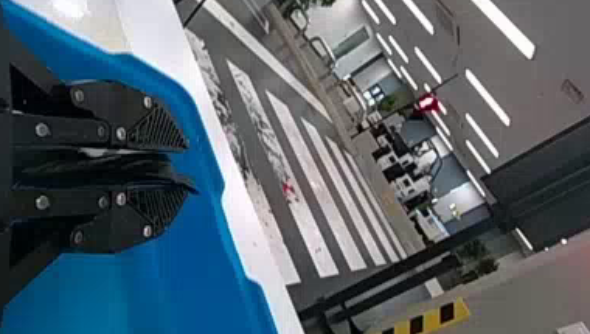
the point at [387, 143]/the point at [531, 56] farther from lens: point at [387, 143]
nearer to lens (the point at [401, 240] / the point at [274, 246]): point at [274, 246]
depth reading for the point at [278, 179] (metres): 2.78
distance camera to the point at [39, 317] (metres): 0.20
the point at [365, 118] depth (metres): 7.28
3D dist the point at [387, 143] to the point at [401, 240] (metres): 2.23
